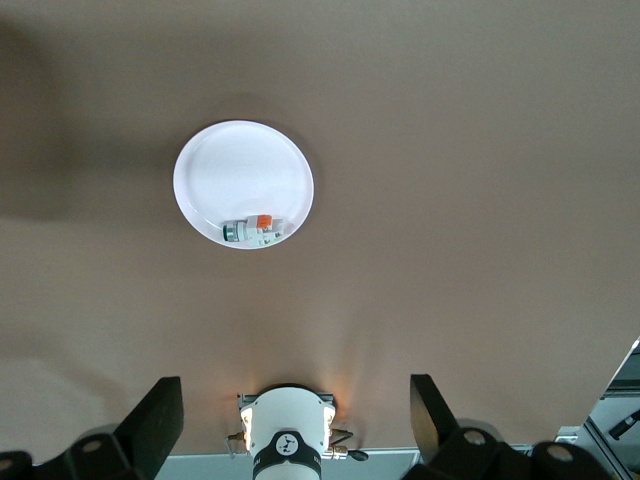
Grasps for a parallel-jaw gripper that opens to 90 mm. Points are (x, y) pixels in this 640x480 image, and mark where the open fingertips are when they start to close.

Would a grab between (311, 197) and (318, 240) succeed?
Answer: No

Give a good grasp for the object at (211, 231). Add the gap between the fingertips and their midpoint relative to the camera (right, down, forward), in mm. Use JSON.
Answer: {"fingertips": [[248, 204], [248, 254]], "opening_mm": 83, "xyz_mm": [-105, -16, 557]}

